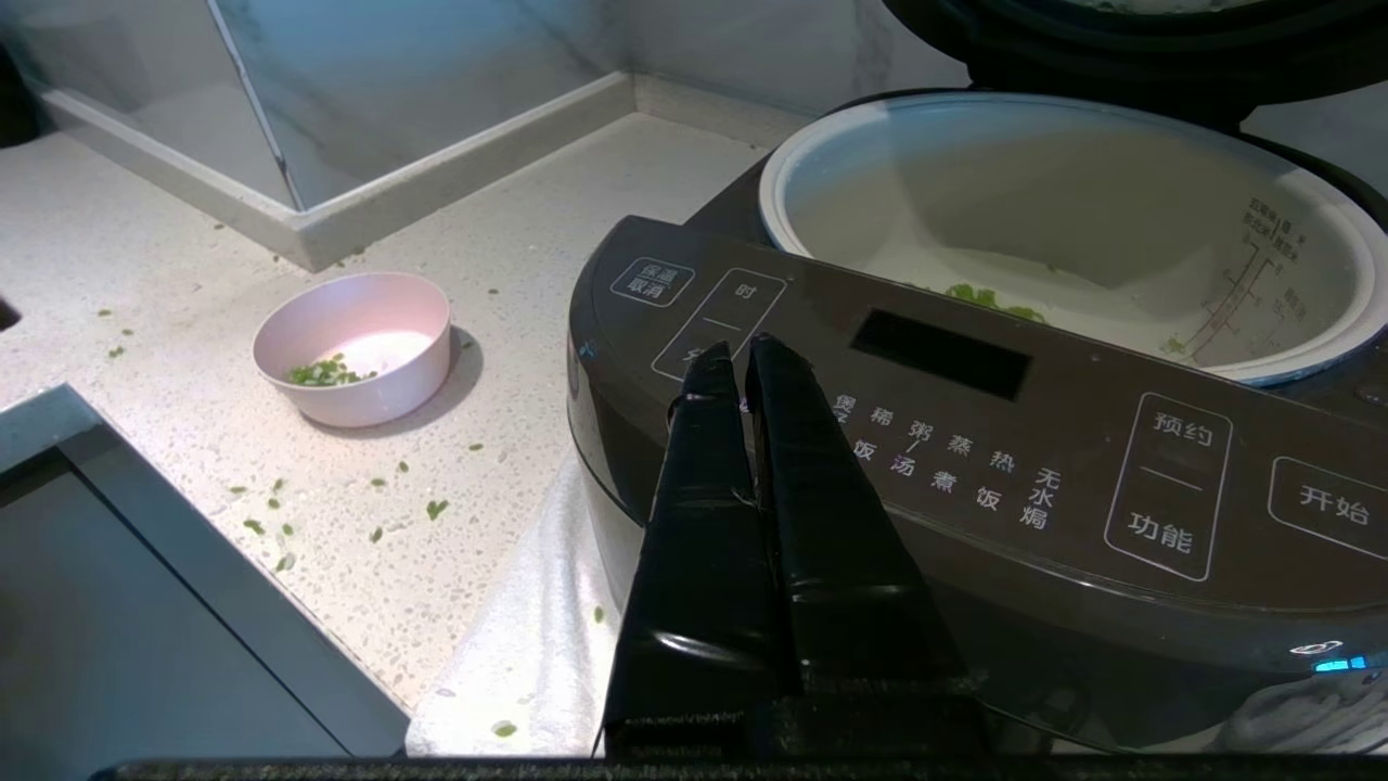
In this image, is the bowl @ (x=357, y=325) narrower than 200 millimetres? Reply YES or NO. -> YES
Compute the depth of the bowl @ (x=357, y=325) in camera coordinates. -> 488 millimetres
